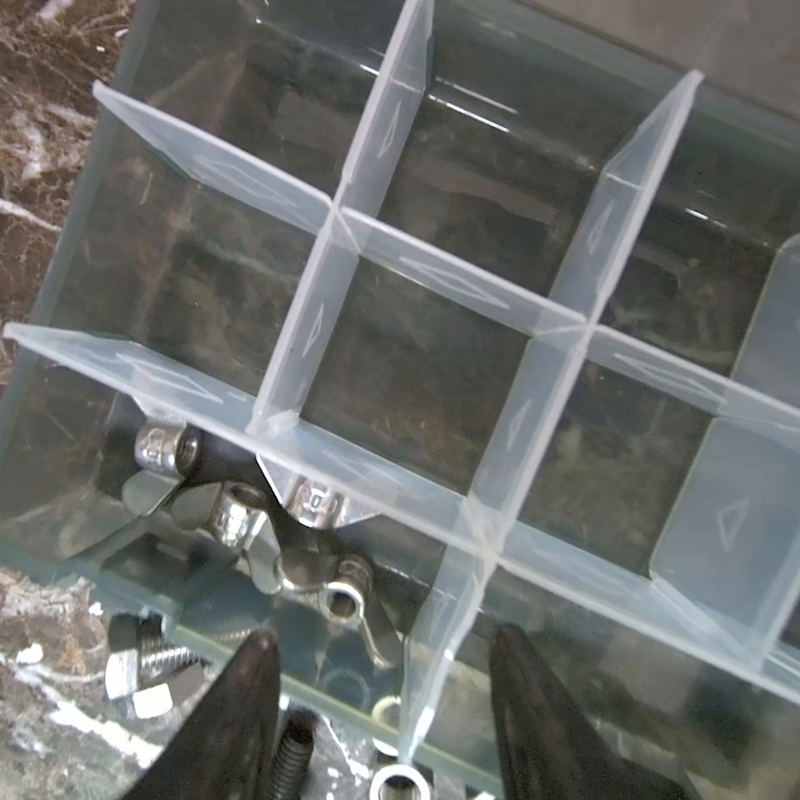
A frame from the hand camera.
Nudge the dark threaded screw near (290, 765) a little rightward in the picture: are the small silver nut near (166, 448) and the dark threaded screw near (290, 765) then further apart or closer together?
further apart
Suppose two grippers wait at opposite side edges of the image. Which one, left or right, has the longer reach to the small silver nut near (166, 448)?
right
